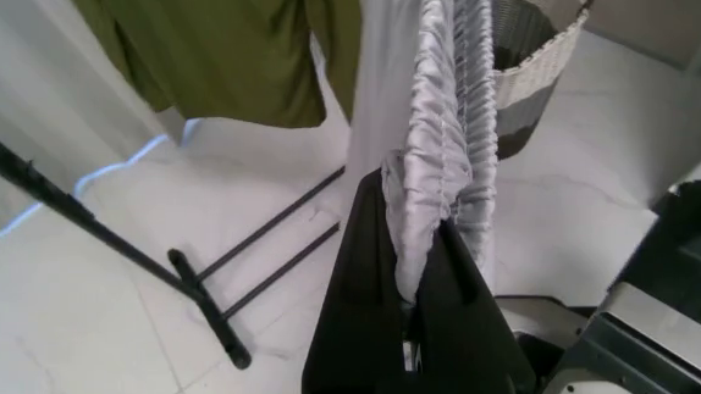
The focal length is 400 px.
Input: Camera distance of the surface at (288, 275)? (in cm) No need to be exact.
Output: around 107cm
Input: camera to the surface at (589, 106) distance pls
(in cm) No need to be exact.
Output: around 124cm
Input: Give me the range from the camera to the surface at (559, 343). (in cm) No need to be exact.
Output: around 64cm
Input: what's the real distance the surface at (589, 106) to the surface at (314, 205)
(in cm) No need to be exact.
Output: around 93cm
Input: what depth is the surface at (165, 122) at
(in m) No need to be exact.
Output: around 1.30m
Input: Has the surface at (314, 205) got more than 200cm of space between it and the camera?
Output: no
